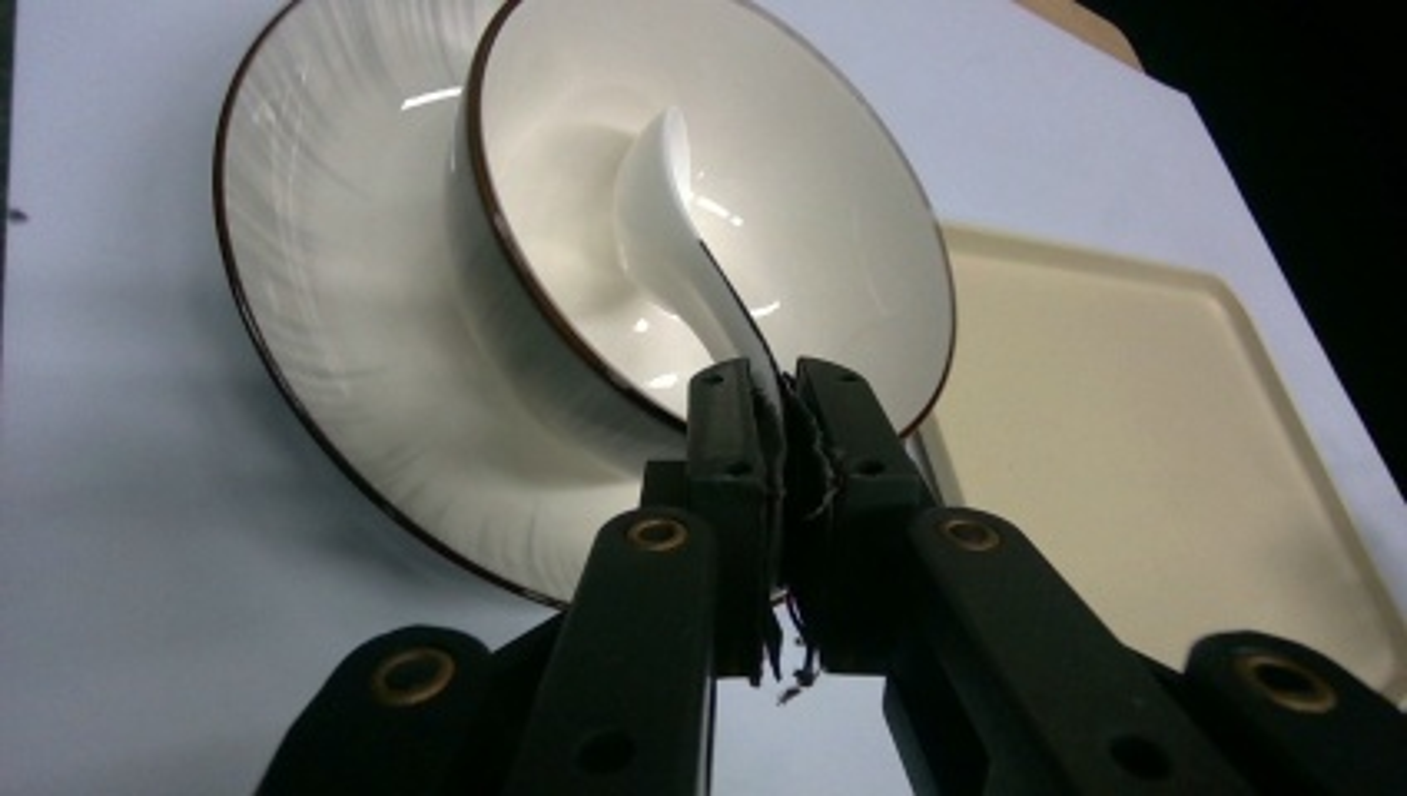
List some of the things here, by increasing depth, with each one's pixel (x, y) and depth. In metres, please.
1. white plate: [336, 127], 0.160 m
2. white bowl: [811, 207], 0.185 m
3. beige tray: [1133, 419], 0.357 m

